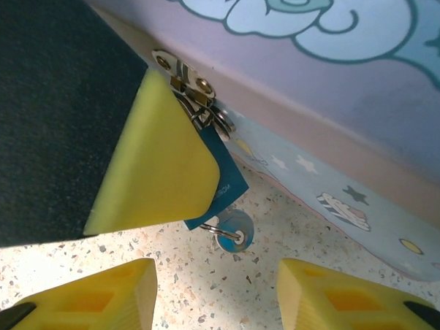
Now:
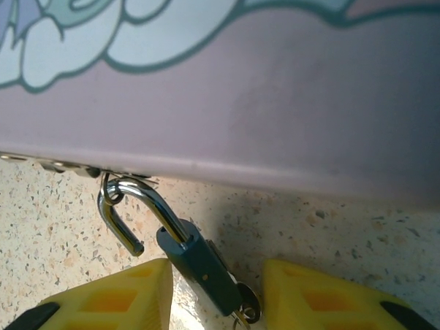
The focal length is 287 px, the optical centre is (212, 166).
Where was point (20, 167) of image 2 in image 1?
hidden
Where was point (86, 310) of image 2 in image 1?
on the gripper
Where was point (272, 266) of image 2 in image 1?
on the gripper
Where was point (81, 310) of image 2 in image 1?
on the gripper
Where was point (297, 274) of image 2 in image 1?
on the gripper
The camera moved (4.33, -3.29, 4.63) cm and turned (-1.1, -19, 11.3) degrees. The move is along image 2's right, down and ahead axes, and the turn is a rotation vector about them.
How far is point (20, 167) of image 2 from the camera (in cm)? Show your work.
Match in image 1: hidden, so can't triangulate
Estimated depth ~ 16.1 cm
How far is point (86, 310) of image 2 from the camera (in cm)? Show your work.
Match in image 1: it moves with the camera, so can't triangulate
Estimated depth ~ 6.3 cm
